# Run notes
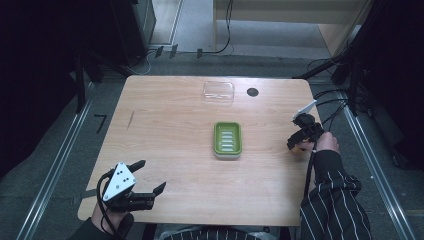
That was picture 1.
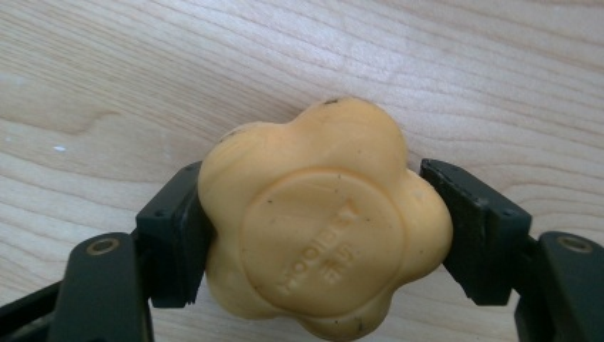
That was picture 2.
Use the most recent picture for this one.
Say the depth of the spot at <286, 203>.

The depth is 63 mm.

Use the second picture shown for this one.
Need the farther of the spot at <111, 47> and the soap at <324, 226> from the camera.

The spot at <111, 47>, it's more distant.

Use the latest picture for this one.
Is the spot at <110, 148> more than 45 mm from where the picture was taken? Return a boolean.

True

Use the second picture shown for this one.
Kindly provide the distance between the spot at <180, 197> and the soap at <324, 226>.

approx 34 mm

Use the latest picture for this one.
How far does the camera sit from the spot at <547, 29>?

I'd estimate 104 mm.

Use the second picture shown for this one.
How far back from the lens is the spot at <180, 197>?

Roughly 72 mm.

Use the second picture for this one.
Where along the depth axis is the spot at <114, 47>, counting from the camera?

Close to 104 mm.

